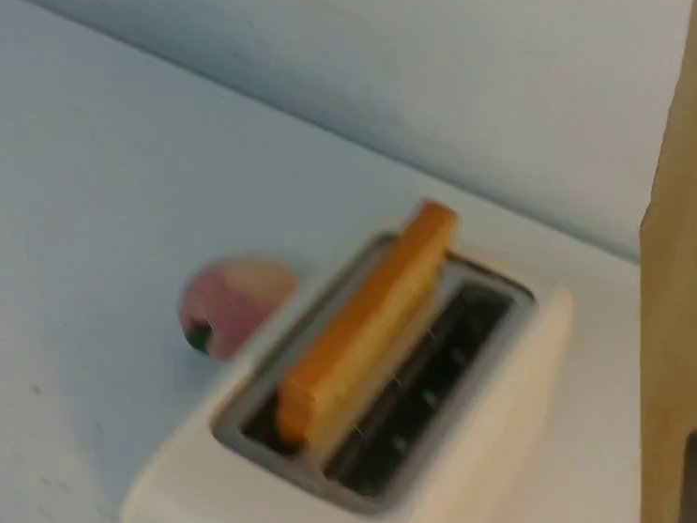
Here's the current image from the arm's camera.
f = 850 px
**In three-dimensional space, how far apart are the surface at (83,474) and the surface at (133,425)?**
4.2 centimetres

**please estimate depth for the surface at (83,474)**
55.1 centimetres

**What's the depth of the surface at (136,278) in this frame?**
66.0 centimetres

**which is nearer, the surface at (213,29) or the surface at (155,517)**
The surface at (155,517)

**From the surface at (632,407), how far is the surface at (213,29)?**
49.8 centimetres

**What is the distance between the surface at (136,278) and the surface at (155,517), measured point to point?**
33.4 centimetres

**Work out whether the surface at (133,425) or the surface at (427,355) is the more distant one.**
The surface at (133,425)

